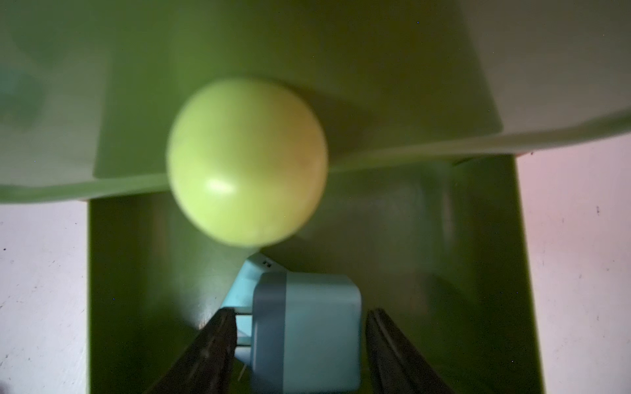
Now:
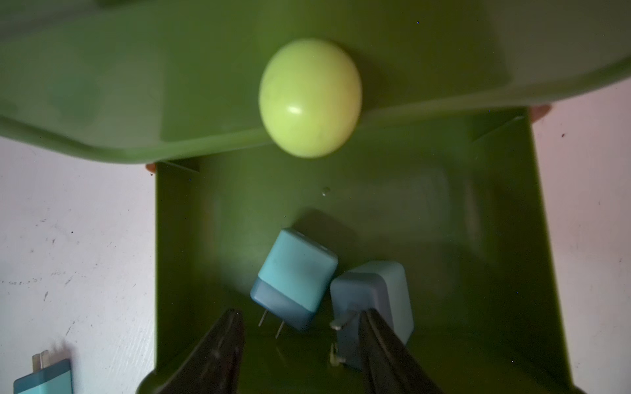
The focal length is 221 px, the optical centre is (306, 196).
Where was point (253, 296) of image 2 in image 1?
hidden
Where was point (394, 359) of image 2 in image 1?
on the gripper
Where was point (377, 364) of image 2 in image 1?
on the gripper
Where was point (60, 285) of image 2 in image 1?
out of view
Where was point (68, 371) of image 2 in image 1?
out of view
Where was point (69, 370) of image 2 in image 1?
out of view
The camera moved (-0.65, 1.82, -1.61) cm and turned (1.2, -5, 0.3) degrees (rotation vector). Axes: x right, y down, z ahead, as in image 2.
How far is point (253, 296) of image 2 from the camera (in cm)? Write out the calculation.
Match in image 1: hidden, so can't triangulate
Estimated depth ~ 13.6 cm
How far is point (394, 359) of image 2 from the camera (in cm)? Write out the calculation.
Match in image 1: it moves with the camera, so can't triangulate
Estimated depth ~ 6.5 cm
